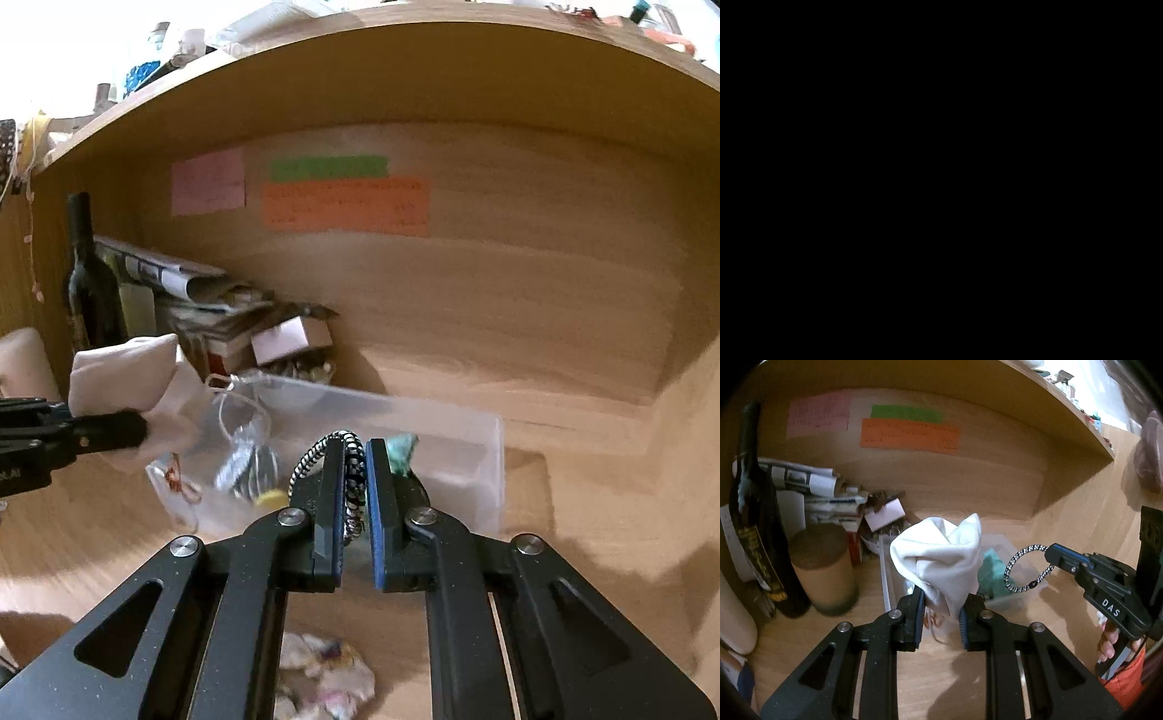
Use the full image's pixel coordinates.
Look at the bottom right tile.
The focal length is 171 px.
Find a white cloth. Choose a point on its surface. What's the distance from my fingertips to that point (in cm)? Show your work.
Where the fingertips would meet: at (940, 584), depth ≈ 13.1 cm
White cloth: at (938, 559), depth ≈ 8.5 cm
Forward = object depth − fingertip depth = 8.5 − 13.1 = -4.6 cm
Right of the fingertips ≈ -0.1 cm
Down from the fingertips ≈ -2.5 cm
Straight-line distance = √(forward² + right² + down²) = √((-4.6)² + (-0.1)² + (-2.5)²) = 5.2 cm
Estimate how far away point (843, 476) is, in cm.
29.1
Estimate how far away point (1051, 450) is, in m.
0.394
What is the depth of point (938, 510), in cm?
41.2
